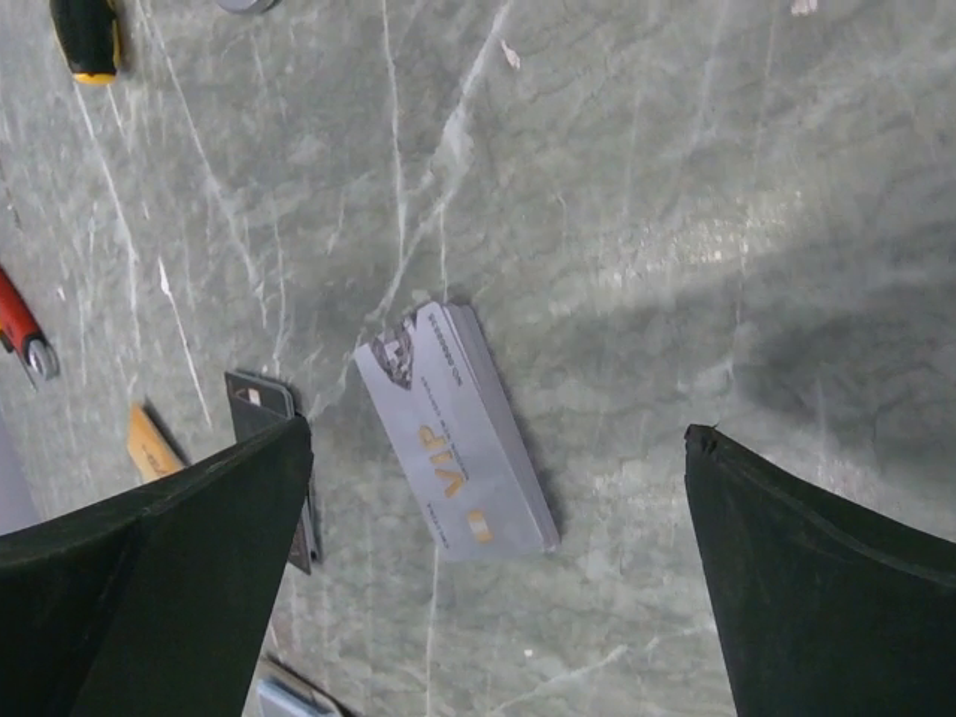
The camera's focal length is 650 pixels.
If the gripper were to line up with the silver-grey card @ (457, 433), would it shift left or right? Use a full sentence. To grasp the silver-grey card @ (457, 433), the jaws have to slide left.
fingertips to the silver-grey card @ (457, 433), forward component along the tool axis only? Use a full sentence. The approach-axis offset between the TCP and the silver-grey card @ (457, 433) is 1.5 inches.
